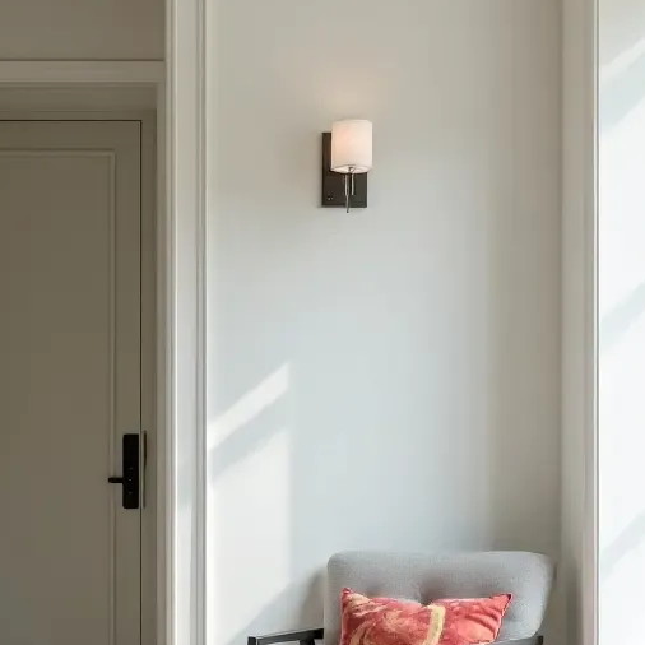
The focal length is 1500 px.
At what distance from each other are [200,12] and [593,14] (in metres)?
1.02

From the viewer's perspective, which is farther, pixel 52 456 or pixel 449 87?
pixel 52 456

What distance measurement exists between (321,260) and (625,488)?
1.00 metres

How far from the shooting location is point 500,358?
4.10m

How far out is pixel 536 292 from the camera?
13.5 feet

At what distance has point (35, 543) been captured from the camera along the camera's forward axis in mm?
5604

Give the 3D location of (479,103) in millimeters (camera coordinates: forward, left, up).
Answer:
(4139, -425, 591)

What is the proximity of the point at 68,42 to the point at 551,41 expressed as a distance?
2050 mm

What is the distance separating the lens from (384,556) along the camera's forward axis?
12.9 ft

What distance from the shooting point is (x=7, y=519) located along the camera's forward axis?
561 centimetres

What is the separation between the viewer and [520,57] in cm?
415

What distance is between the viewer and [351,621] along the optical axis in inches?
149

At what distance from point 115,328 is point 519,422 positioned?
2.08m

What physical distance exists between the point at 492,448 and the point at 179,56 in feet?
4.42

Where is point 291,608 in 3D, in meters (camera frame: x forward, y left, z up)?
(3.99, 0.08, -0.77)

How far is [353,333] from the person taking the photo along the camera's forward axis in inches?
160

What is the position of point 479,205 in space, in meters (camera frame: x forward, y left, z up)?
(4.13, -0.43, 0.31)

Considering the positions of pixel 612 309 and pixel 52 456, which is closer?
pixel 612 309

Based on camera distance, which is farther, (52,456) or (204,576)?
(52,456)

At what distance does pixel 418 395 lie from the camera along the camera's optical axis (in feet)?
13.4

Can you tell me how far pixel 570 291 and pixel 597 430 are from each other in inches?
17.2
